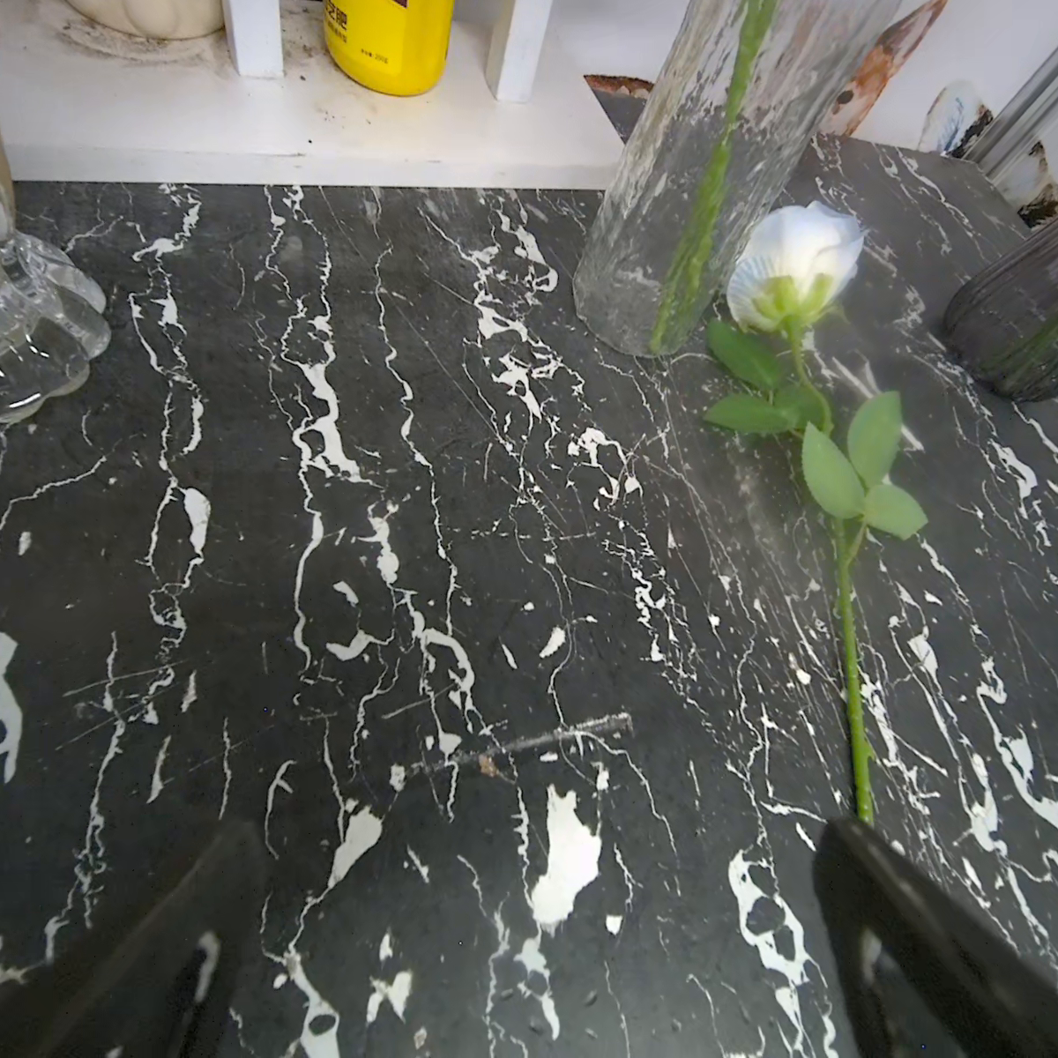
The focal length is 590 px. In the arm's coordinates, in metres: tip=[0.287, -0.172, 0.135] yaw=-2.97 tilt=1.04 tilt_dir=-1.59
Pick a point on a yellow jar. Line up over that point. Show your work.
Yellow jar: at (387, 38)
Where the gripper would land: (429, 874)
Offset right in the image ≈ -0.068 m
Offset up in the image ≈ 0.384 m
Image right, in the arm's axes = (cos(yaw), sin(yaw)) = (cos(-2.97), sin(-2.97)) = (-0.985, -0.171)
Image up, in the arm's axes = (-sin(yaw), cos(yaw)) = (0.171, -0.985)
Move = offset right * image right + offset up * image up = -0.068 * (-0.985, -0.171) + 0.384 * (0.171, -0.985) = (0.133, -0.367) m
Goal = tip + move = (0.287, -0.172) + (0.133, -0.367) = (0.420, -0.539) m
Distance to move = sqrt(0.133^2 + (-0.367)^2) = 0.390 m
Already lined up (within 0.02 m)? 0.390 >= 0.02, so no
